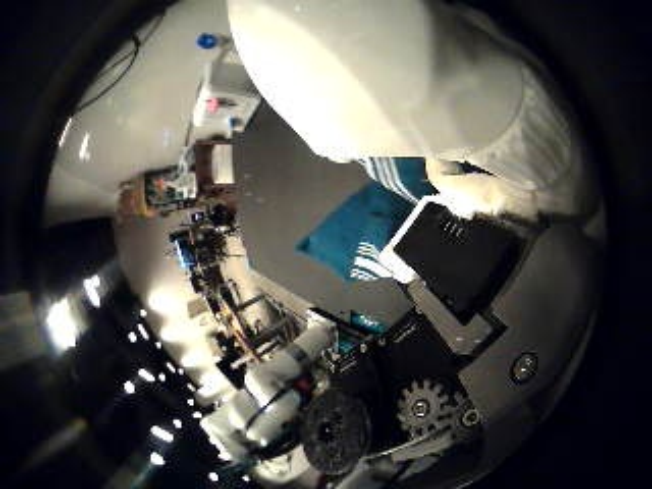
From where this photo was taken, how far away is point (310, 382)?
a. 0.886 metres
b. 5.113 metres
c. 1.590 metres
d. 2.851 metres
c. 1.590 metres
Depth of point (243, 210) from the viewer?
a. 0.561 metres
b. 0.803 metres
a. 0.561 metres
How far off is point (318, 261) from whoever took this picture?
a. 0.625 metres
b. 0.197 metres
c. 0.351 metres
c. 0.351 metres
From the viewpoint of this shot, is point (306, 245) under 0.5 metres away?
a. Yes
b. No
a. Yes
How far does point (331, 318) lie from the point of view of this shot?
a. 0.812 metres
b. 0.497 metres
b. 0.497 metres
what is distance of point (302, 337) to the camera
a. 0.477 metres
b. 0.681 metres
a. 0.477 metres
